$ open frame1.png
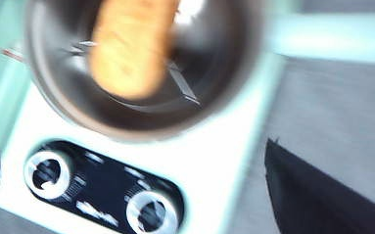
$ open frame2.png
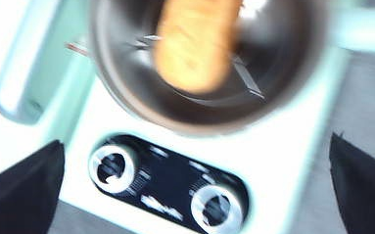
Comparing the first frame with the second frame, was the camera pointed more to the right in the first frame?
yes
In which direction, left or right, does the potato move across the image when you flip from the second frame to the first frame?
left
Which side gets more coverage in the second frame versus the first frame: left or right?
left
